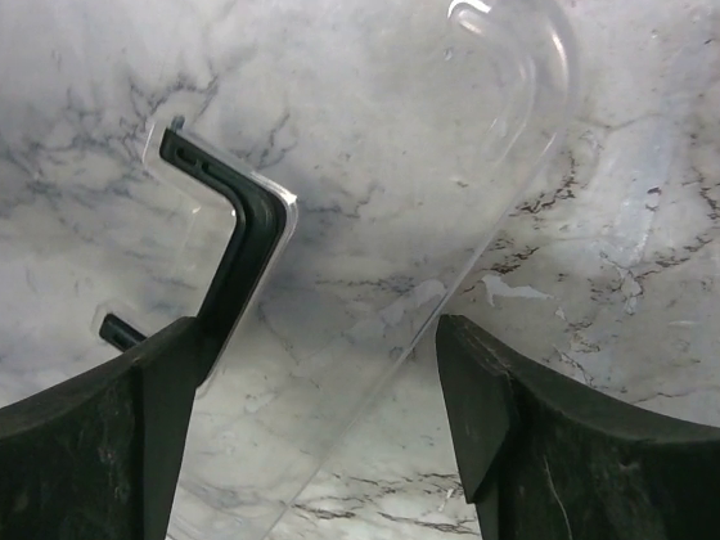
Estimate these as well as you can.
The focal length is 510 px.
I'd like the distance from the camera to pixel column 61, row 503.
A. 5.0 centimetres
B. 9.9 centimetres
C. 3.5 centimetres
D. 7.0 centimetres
D. 7.0 centimetres
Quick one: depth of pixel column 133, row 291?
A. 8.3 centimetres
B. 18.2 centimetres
B. 18.2 centimetres
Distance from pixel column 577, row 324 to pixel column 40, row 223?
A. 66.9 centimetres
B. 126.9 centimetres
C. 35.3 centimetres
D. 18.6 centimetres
D. 18.6 centimetres
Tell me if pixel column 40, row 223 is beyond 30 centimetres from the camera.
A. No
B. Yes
A. No
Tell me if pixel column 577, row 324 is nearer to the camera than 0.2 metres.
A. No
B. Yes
B. Yes
